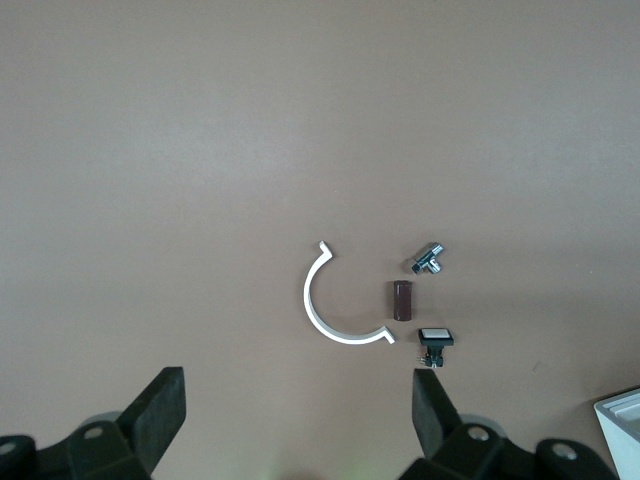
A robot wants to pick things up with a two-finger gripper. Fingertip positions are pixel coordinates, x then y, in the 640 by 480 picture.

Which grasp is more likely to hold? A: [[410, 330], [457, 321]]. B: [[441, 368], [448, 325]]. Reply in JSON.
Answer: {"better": "B", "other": "slips"}

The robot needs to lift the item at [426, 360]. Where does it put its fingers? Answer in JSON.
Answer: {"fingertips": [[415, 356], [457, 335]]}

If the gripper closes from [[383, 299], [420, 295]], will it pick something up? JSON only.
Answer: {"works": true}

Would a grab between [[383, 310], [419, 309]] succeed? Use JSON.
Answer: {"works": true}

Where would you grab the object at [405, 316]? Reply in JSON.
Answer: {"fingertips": [[388, 299], [416, 299]]}

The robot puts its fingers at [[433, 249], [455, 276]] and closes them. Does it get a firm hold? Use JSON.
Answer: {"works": false, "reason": "finger_hits_object"}

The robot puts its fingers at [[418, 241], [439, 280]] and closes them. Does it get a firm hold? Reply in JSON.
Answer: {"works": true}

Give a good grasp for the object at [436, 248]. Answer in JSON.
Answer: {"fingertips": [[418, 247], [439, 274]]}

